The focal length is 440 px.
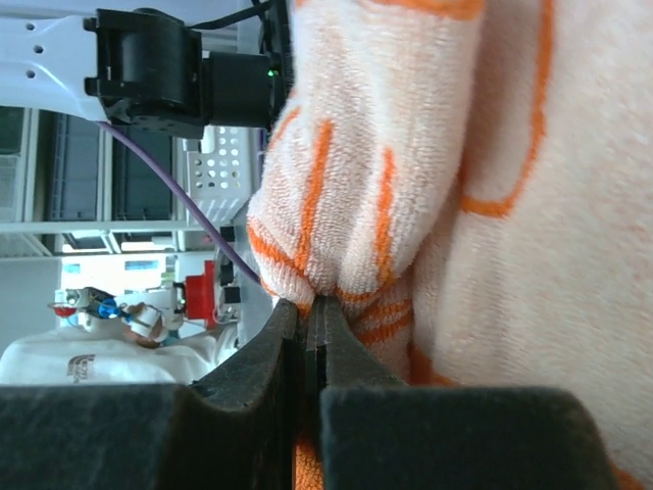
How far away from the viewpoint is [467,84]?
96mm

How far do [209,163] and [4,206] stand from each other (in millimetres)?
1955

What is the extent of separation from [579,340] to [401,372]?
62 millimetres

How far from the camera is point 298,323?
0.12m

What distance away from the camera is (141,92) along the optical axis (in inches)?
13.17

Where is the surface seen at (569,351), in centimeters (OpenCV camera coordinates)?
(4.7, 2.1, 8.4)

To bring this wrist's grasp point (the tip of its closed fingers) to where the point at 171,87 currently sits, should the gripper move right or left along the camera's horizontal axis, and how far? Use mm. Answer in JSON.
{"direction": "left", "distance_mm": 114}

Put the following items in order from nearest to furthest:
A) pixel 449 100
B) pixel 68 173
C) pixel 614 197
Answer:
pixel 614 197, pixel 449 100, pixel 68 173

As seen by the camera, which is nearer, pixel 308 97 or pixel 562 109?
pixel 562 109

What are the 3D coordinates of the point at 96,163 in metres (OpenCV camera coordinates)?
(-1.082, -0.382, 2.083)

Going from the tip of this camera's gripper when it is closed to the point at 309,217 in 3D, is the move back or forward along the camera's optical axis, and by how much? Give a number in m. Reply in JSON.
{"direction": "back", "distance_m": 0.026}

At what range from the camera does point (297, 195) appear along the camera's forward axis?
12.3 centimetres

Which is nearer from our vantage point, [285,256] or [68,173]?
[285,256]

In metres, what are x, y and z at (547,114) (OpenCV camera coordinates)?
(0.045, -0.026, 0.088)

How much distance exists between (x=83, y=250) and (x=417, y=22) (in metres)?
2.64

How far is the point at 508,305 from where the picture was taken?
98 millimetres

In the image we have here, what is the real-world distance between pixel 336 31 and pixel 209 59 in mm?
311

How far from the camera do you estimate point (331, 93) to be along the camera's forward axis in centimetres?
11.1

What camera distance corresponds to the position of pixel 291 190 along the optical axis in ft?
0.41

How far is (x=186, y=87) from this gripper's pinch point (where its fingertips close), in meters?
0.27

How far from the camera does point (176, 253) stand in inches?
93.63

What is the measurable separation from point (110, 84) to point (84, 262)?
2.36 metres

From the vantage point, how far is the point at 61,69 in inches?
12.67

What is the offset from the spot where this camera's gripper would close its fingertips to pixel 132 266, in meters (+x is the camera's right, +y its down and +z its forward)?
(-1.057, 0.101, 2.272)

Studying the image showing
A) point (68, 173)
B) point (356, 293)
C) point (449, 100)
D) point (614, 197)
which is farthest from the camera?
point (68, 173)

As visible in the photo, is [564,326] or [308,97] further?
[308,97]

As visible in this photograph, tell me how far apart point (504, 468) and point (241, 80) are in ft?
1.28
